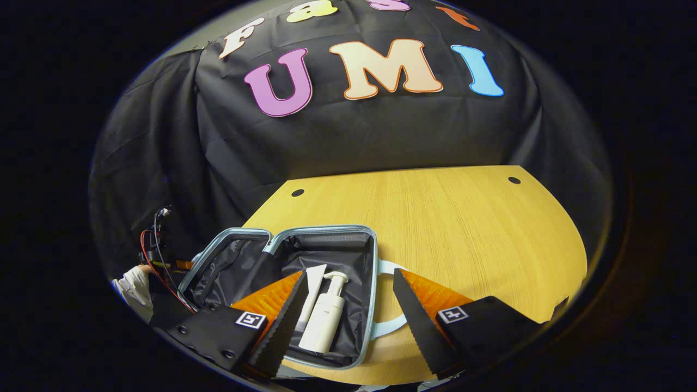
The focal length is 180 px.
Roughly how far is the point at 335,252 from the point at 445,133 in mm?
618

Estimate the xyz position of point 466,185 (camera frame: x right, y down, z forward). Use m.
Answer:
(0.421, -0.060, 0.515)

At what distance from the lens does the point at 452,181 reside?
1.813 feet

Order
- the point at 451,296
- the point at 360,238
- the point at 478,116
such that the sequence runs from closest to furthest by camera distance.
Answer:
the point at 451,296, the point at 360,238, the point at 478,116

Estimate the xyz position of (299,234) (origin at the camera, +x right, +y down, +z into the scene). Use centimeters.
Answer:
(-10.7, 8.4, 36.2)

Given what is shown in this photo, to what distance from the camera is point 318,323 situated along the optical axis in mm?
206

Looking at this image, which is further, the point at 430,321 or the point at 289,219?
the point at 289,219

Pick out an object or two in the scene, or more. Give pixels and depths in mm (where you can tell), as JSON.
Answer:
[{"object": "white tube", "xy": [311, 288]}, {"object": "white pump bottle", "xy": [325, 320], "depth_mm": 210}, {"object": "table", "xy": [463, 229], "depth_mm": 362}]

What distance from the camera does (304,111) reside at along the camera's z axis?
569 mm

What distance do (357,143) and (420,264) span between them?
1.706 feet

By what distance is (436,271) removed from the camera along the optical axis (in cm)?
28.8

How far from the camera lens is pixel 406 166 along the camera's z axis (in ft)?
2.204

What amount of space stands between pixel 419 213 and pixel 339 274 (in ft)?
0.917

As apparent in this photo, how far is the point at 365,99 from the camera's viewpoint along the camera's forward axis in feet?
1.719

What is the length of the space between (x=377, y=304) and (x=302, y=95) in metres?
0.740

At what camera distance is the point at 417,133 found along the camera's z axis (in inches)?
22.77

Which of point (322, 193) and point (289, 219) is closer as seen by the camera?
point (289, 219)

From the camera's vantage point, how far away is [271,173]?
0.763 meters
